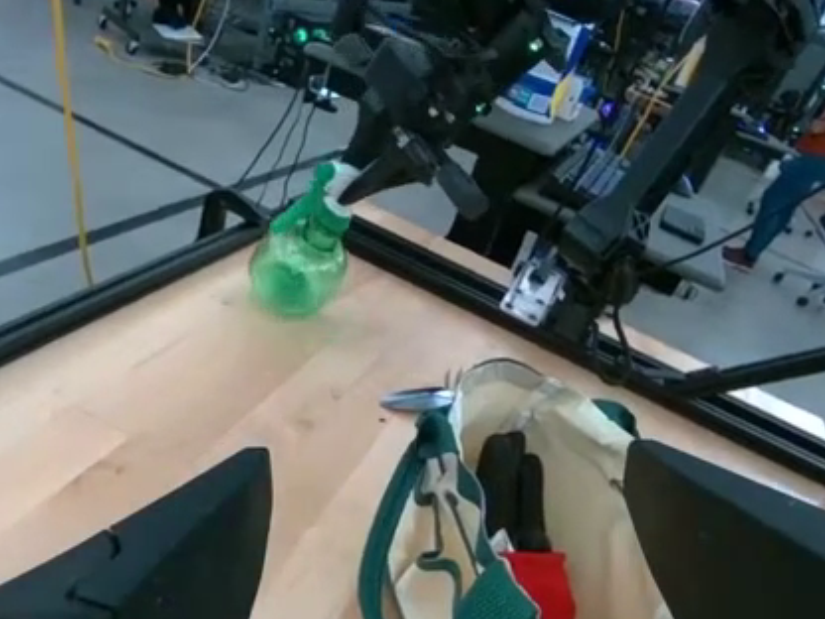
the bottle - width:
7.2 centimeters.
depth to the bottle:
58.9 centimeters.
